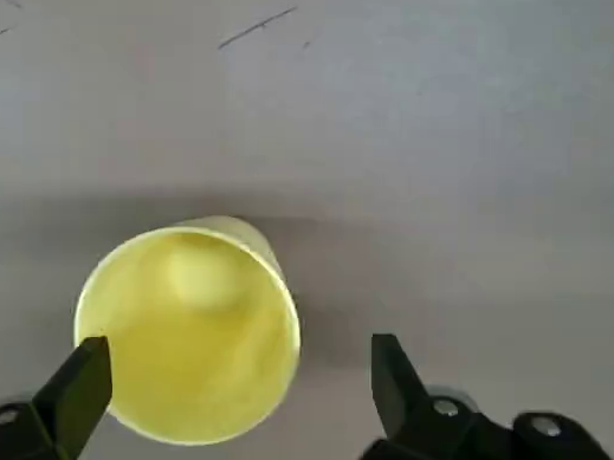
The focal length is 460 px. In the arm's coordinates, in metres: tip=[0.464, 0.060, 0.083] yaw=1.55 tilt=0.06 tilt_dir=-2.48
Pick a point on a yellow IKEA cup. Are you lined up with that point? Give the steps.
Yellow IKEA cup: pixel (191, 303)
Going straight down, the gripper lands at: (258, 280)
Error right in the image ≈ -0.033 m
Error up in the image ≈ -0.011 m
Image right, in the arm's axes = (cos(yaw), sin(yaw)) = (cos(1.55), sin(1.55)) = (0.021, 1.000)
Image up, in the arm's axes = (-sin(yaw), cos(yaw)) = (-1.000, 0.021)
Move = error right * image right + error up * image up = -0.033 * (0.021, 1.000) + (-0.011) * (-1.000, 0.021) = (0.010, -0.033) m
Target = tip + move = (0.464, 0.060) + (0.010, -0.033) = (0.474, 0.027) m
Length of the move = sqrt(0.010^2 + (-0.033)^2) = 0.034 m
Lined up (within 0.02 m)? 0.034 >= 0.02, so no
